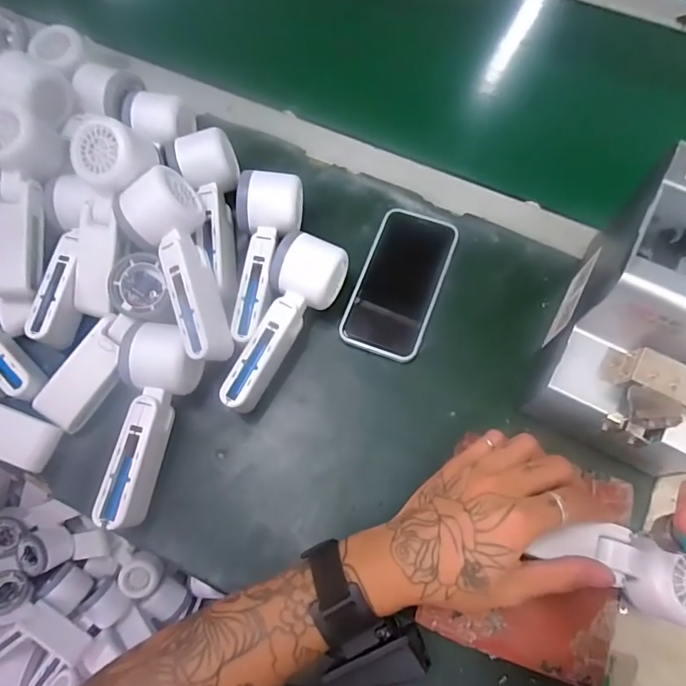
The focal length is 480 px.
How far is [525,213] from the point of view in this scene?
46.8cm

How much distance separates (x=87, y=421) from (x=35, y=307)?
0.348ft

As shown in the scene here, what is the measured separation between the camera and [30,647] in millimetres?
634

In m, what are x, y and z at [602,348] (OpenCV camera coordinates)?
(0.189, 0.005, 0.348)

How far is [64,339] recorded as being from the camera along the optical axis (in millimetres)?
440

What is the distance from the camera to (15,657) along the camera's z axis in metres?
0.623

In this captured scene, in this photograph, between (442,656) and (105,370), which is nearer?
(442,656)

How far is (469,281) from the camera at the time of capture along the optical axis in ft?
1.472

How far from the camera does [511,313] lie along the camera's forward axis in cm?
44.0

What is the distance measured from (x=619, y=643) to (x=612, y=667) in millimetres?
17

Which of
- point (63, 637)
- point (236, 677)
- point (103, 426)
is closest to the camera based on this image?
point (236, 677)

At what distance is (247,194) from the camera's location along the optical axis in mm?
437

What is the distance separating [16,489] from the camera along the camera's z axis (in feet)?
2.301

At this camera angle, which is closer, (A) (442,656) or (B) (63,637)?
(A) (442,656)

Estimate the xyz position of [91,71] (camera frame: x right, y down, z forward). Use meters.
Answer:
(-0.249, -0.268, 0.497)

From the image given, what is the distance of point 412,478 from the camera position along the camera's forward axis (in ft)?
1.314

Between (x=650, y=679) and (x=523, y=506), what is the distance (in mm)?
186

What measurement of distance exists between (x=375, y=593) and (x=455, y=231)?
0.320 m

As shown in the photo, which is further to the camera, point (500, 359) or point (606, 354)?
point (500, 359)

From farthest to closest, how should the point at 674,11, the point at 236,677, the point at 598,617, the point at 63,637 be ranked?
1. the point at 63,637
2. the point at 674,11
3. the point at 598,617
4. the point at 236,677

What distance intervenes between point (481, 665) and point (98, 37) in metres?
1.161

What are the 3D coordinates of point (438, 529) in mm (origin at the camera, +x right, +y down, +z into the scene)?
(62, 121, 305)

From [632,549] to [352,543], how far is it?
191mm
